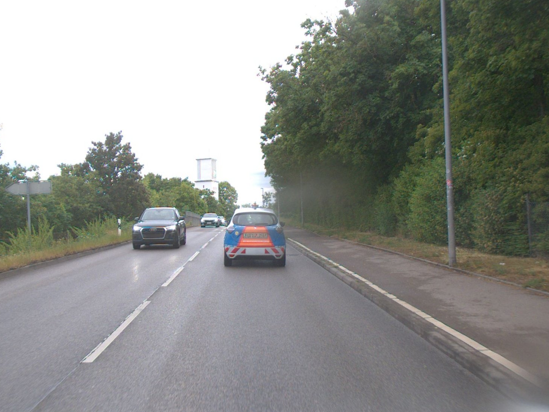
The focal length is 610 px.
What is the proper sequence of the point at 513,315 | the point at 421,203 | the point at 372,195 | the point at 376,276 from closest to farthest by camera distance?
the point at 513,315 < the point at 376,276 < the point at 421,203 < the point at 372,195

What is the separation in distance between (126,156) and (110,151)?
140cm

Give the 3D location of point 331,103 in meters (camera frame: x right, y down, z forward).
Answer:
(2.51, -4.30, 26.72)

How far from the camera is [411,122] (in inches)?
971

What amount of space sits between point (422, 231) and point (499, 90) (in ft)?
20.3

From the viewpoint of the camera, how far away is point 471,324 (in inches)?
300

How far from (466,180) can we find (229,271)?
7541 millimetres

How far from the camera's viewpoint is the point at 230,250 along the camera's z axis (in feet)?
51.4

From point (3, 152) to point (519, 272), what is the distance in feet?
86.8

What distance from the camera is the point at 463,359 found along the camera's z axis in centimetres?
626

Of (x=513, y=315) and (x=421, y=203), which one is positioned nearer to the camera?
(x=513, y=315)

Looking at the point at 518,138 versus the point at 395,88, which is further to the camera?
the point at 395,88

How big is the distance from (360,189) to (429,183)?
16128mm

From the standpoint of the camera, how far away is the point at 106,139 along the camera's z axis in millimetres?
39269

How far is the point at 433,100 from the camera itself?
2623cm

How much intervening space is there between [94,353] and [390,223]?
68.6ft

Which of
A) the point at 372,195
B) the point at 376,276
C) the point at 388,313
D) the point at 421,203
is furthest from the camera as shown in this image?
the point at 372,195

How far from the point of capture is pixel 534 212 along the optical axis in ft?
47.3

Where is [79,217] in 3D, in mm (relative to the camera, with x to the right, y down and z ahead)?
(-11850, 653, 36508)

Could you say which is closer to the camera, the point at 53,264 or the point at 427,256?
the point at 427,256

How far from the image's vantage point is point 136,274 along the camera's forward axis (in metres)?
14.2

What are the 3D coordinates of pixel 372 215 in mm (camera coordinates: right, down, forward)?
(4983, 484, 30999)

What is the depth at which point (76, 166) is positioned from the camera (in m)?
37.5
